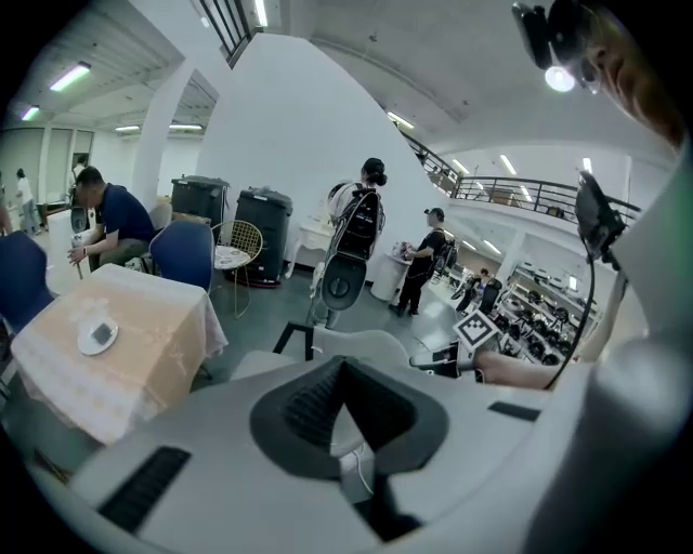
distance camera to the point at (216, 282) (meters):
1.55
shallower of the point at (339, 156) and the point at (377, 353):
point at (377, 353)
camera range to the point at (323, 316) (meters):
1.56
